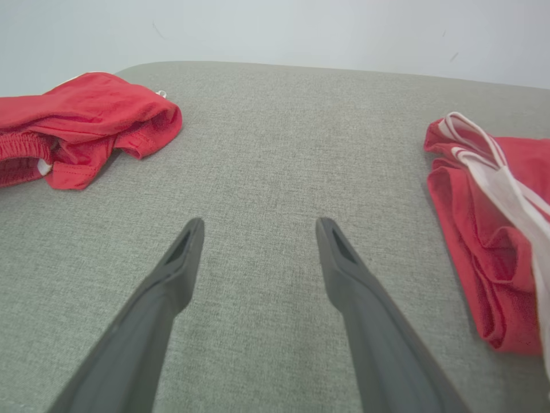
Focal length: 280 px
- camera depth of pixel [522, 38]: 513 mm.
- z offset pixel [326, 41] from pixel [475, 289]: 392 mm.
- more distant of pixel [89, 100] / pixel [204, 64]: Pixel [204, 64].
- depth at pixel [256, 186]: 206 mm.
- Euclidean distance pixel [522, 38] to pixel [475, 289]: 603 mm.
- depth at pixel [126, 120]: 212 mm.
